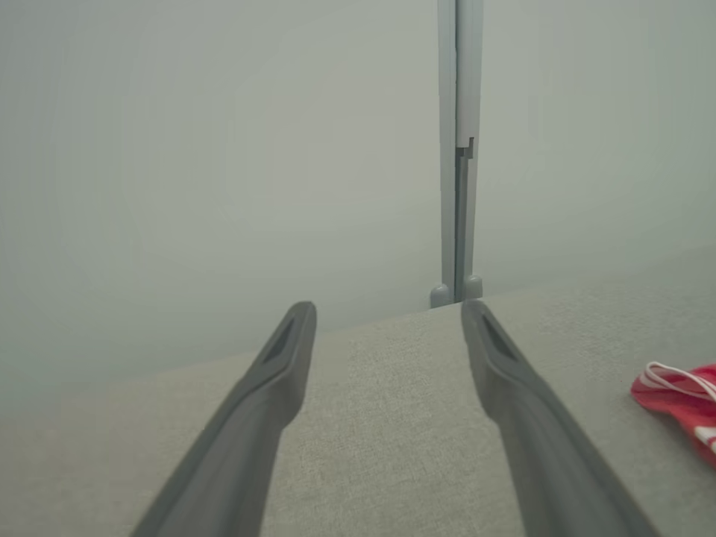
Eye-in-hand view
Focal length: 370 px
What distance separates the surface at (x=635, y=154) from the surface at (x=460, y=263)?
44.3 centimetres

Tell me if the surface at (x=162, y=403) is farther away than the surface at (x=635, y=154).
no

The surface at (x=280, y=143): more than 80 centimetres from the lens or not?
no

Order the surface at (x=171, y=168) and the surface at (x=460, y=263) by distance to the camera: which is closest?
the surface at (x=171, y=168)

Find the distance between the surface at (x=133, y=70) and the camera.
47.2 centimetres

Give the 3D distance separating the surface at (x=171, y=168) and the surface at (x=221, y=58).
15.7 centimetres

Compute the depth of the surface at (x=221, y=58) in camera coordinates.
49.2 centimetres

